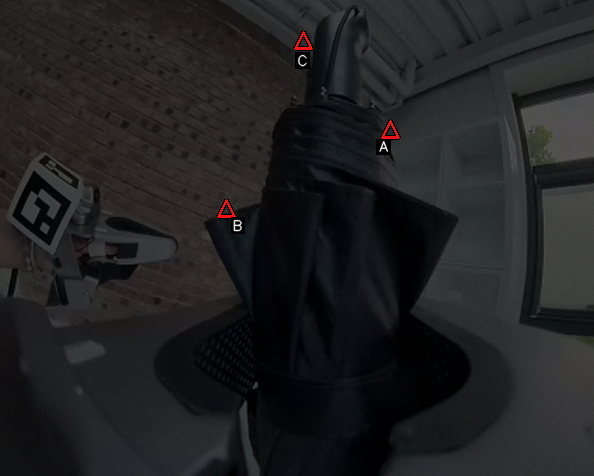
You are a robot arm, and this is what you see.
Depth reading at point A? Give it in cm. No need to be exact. Roughly 154 centimeters
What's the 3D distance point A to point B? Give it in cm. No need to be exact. Roughly 146 centimeters
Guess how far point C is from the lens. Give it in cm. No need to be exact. Roughly 105 centimeters
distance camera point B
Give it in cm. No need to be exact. Roughly 115 centimeters
